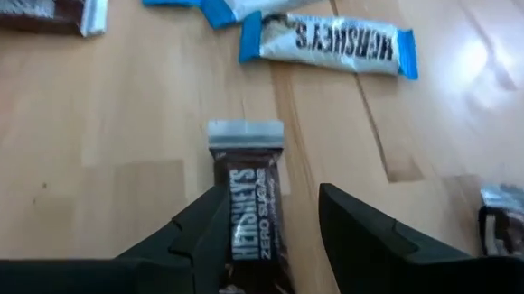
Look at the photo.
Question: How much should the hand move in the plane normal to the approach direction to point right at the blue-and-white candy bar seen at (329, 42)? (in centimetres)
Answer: 2.6 centimetres right, 5.4 centimetres up

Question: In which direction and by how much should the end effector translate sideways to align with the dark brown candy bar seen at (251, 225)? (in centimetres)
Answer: 1.1 centimetres left

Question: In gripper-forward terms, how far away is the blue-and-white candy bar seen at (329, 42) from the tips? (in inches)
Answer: 2.2 inches

